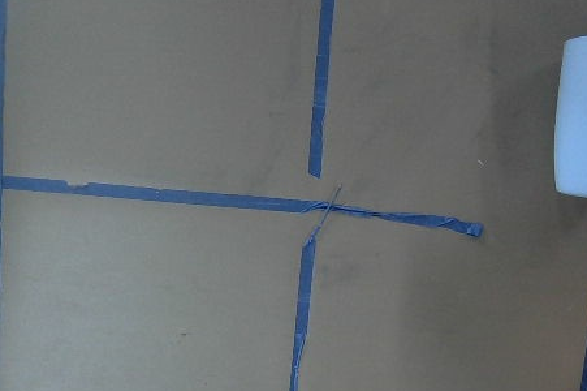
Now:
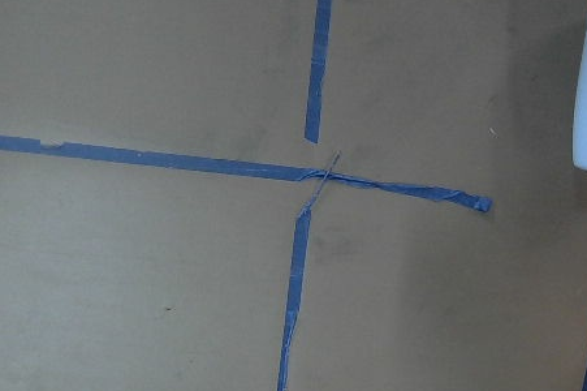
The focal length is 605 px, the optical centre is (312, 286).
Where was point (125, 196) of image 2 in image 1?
[144, 230]
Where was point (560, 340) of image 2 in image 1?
[554, 356]
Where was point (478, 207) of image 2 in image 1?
[470, 233]
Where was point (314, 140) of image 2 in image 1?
[317, 174]
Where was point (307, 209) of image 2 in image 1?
[312, 238]
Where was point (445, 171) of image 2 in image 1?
[439, 200]
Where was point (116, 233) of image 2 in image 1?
[136, 265]
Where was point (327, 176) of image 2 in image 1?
[330, 207]
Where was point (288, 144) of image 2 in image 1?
[293, 179]
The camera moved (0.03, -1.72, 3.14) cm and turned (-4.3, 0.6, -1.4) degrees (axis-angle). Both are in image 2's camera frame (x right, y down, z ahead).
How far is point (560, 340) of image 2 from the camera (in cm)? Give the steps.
In image 1: (554, 356)
Lens distortion: small
Without the rotation = (554, 356) rotated by (4.3, -0.6, 1.4) degrees = (544, 316)
Parallax in y = 316 − 340 = -24 px
Pixels from centre = 316 − 286 = 30 px
Depth = (focal length × move down − pixels from centre × move ahead) ÷ parallax = (605 × (-1.72) − 30 × 3.14) ÷ (-24) = (-1040.6 − 94.2) ÷ (-24) = -1134.8 ÷ (-24) = 47.3 cm
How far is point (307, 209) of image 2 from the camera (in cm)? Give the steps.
In image 1: (312, 238)
Lens distortion: small
Without the rotation = (312, 238) rotated by (4.3, -0.6, 1.4) degrees = (307, 192)
Parallax in y = 192 − 209 = -17 px
Pixels from centre = 192 − 286 = -94 px
Depth = (focal length × move down − pixels from centre × move ahead) ÷ parallax = (605 × (-1.72) − (-94) × 3.14) ÷ (-17) = (-1040.6 − (-295.16)) ÷ (-17) = -745.44 ÷ (-17) = 43.8 cm
